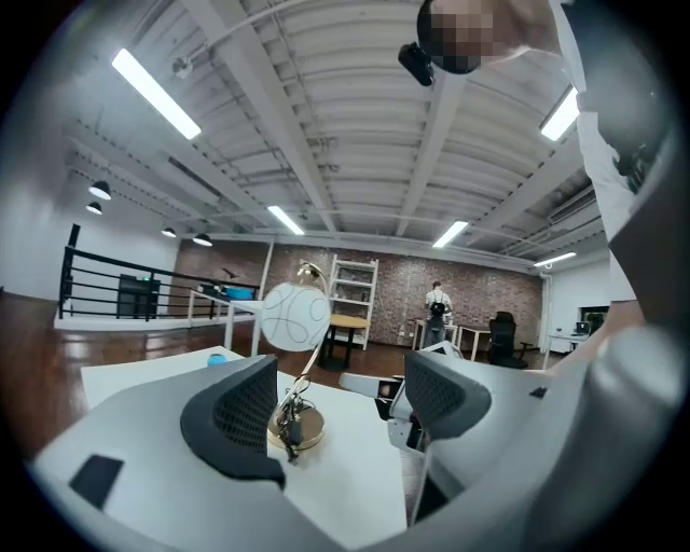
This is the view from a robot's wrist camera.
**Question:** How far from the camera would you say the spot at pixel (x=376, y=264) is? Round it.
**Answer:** 364 cm.

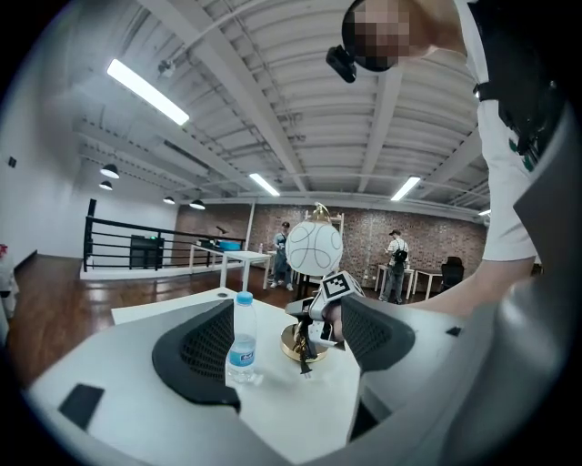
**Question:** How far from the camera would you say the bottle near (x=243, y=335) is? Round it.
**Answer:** 23 cm.

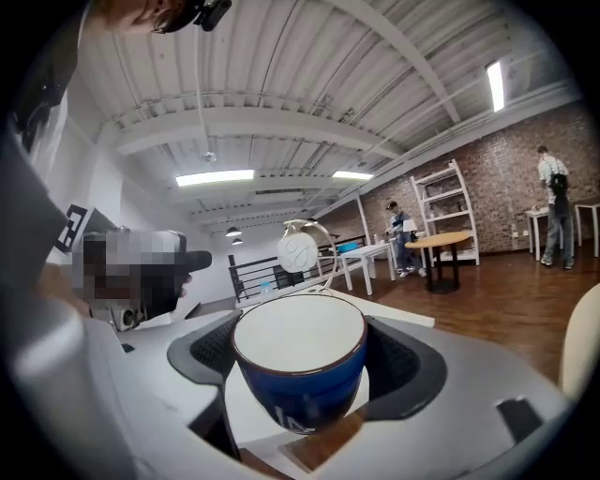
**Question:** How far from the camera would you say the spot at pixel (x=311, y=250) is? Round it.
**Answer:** 42 cm.

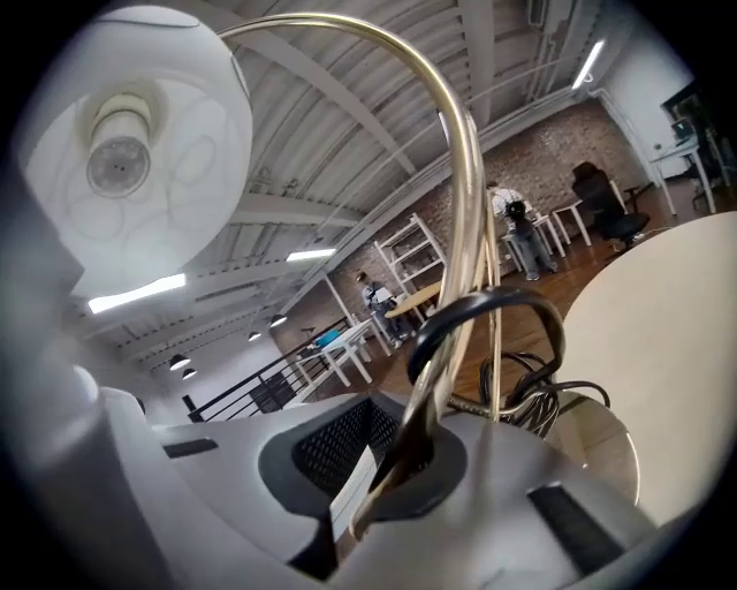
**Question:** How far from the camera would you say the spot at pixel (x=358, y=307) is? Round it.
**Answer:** 511 cm.

